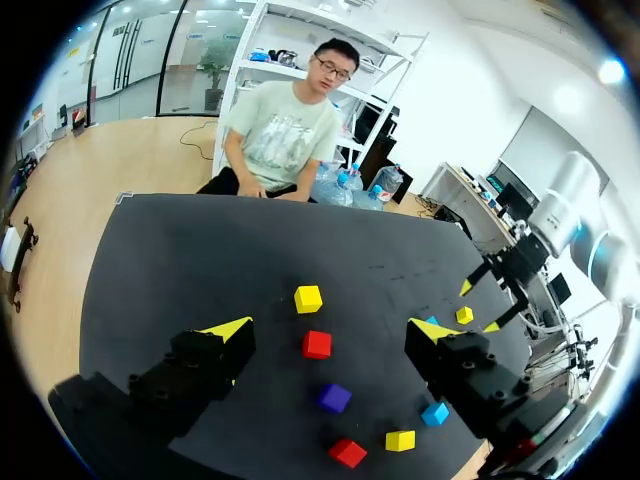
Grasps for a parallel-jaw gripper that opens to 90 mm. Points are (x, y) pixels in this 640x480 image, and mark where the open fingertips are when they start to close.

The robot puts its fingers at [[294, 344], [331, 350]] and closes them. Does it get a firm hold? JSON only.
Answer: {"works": true}

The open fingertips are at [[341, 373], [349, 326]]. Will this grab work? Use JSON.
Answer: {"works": false, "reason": "misses"}

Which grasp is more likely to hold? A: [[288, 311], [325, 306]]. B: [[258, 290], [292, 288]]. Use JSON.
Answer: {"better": "A", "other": "finger_hits_object"}

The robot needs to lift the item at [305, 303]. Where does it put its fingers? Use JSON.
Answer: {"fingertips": [[284, 286], [328, 315]]}

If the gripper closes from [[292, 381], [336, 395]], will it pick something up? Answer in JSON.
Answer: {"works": false, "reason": "finger_hits_object"}

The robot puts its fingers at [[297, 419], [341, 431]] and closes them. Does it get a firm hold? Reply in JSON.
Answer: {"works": false, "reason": "misses"}

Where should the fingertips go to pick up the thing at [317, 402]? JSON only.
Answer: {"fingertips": [[306, 392], [349, 405]]}

